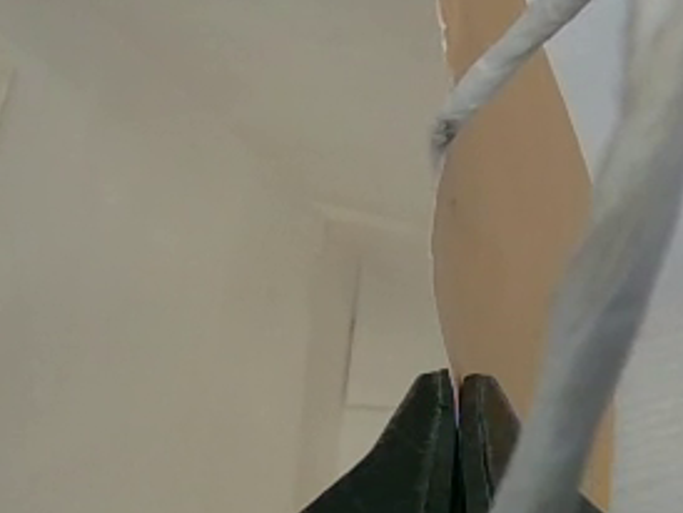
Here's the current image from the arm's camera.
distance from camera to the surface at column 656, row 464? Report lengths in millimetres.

377mm

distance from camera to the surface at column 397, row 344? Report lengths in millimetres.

400mm

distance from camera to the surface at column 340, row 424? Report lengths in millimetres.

383mm

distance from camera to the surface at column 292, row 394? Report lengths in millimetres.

363mm

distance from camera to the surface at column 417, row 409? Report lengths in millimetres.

127mm

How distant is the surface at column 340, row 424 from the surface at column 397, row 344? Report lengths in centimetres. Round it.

4cm

